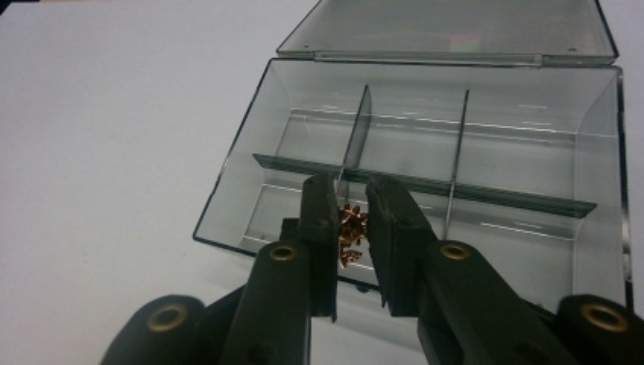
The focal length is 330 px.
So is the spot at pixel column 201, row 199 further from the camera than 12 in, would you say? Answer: nope
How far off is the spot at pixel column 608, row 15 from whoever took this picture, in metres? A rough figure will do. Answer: 0.21 m
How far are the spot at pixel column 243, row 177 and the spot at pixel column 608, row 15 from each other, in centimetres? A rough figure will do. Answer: 25 cm
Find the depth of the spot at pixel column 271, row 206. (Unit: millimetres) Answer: 215 mm
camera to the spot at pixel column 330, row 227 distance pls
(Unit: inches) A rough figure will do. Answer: 3 in
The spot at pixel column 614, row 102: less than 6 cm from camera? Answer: nope
